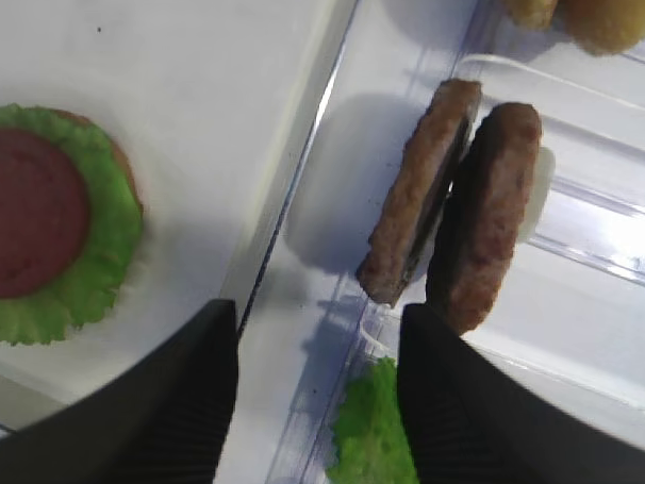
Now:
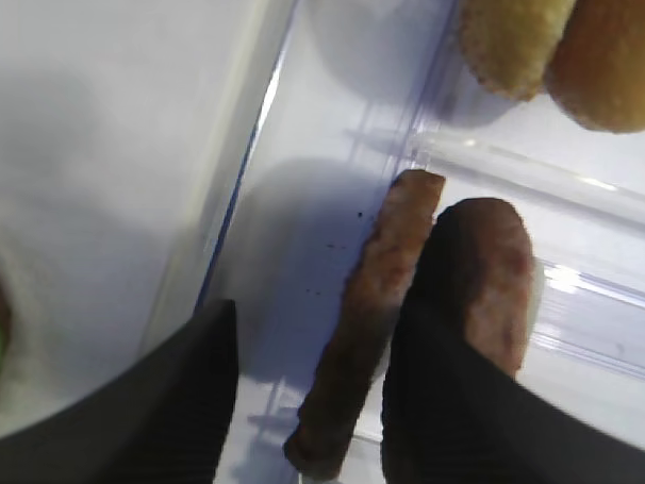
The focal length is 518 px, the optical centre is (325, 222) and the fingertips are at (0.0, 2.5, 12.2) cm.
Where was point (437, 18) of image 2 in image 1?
out of view
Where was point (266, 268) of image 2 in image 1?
[335, 184]
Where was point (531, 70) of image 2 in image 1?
out of view
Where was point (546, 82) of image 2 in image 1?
[561, 20]
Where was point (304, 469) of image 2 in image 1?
[369, 283]
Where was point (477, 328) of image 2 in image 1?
[498, 175]
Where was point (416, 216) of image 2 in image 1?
[458, 101]
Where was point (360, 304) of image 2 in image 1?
[416, 154]
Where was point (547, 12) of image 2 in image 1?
out of view
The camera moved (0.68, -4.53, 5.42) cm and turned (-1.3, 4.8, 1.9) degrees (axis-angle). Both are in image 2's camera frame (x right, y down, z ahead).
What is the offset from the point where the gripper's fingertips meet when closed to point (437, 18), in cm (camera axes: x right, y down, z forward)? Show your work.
In image 1: out of view, so can't triangulate
Depth by eye ≈ 19.9 cm
Right of the camera = (x − centre x) × depth / focal length = (437 − 325) × 19.9 / 518 = 4.3 cm
Down from the camera = (y − centre y) × depth / focal length = (18 − 222) × 19.9 / 518 = -7.8 cm
From the fingertips = (right, down, depth) − fingertips = (4.3, -7.8, 19.9) − (0.0, 2.5, 12.2) = (4.3, -10.3, 7.7) cm
Between the fingers? no
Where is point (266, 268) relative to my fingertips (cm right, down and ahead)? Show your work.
In image 1: (335, 184)
Lens distortion: small
With the camera's turn undone = (335, 184) rotated by (1.3, -4.8, -1.9) degrees = (290, 172)
Shift in y = 172 − 268 = -96 px
Pixels from centre = 172 − 222 = -50 px
Depth = (focal length × move down − pixels from centre × move ahead) / shift = (518 × (-4.53) − (-50) × 5.42) / (-96) = (-2346.54 − (-271)) / (-96) = -2075.54 / (-96) = 21.6 cm
Right of the camera = (x − centre x) × depth / focal length = (266 − 325) × 21.6 / 518 = -2.5 cm
Down from the camera = (y − centre y) × depth / focal length = (268 − 222) × 21.6 / 518 = 1.9 cm
From the fingertips = (right, down, depth) − fingertips = (-2.5, 1.9, 21.6) − (0.0, 2.5, 12.2) = (-2.5, -0.6, 9.4) cm
Between the fingers? no
